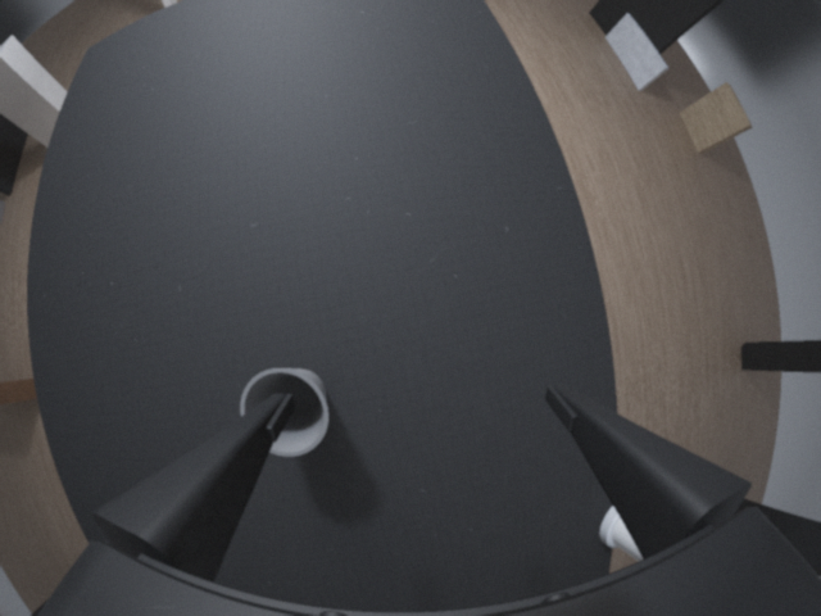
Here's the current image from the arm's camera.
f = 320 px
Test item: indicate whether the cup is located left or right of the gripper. left
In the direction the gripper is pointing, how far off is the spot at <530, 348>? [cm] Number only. 19.1
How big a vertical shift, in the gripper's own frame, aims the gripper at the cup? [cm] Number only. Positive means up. -9.8
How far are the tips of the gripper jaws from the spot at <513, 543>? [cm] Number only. 33.5
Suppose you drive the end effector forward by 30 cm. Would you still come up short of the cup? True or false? False
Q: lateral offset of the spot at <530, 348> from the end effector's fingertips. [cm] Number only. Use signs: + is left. -12.7
